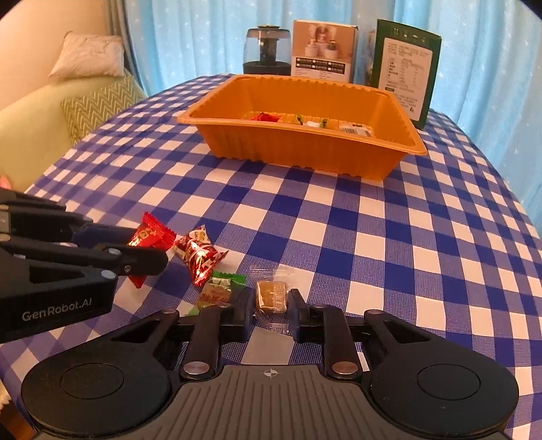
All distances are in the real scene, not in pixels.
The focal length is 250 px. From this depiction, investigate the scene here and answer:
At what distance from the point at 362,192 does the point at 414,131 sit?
0.330 feet

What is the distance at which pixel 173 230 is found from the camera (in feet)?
0.727

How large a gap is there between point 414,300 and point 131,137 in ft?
1.511

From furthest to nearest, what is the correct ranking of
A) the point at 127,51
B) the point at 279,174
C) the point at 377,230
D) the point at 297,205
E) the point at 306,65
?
the point at 127,51 → the point at 306,65 → the point at 279,174 → the point at 297,205 → the point at 377,230

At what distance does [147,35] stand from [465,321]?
5.315 feet

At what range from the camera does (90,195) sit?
26.2 centimetres

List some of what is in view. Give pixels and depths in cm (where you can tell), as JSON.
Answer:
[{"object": "green candy", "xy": [219, 291], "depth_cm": 16.0}, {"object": "clear wrapper", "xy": [271, 295]}, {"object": "red patterned candy", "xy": [198, 254], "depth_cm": 17.9}]

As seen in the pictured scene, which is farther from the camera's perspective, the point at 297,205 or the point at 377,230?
the point at 297,205

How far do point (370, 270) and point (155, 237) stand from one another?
0.542 feet

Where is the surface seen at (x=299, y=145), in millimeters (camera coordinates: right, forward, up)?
(31, 259, 95)

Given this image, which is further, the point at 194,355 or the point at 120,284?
the point at 120,284

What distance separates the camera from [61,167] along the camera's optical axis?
1.047 feet

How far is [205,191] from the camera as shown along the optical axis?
0.262m

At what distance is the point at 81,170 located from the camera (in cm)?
30.6

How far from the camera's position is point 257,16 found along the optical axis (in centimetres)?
67.2

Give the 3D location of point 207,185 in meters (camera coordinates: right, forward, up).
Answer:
(-0.069, 0.268, 0.054)

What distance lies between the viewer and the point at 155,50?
39.63 inches

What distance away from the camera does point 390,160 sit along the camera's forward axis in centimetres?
24.3
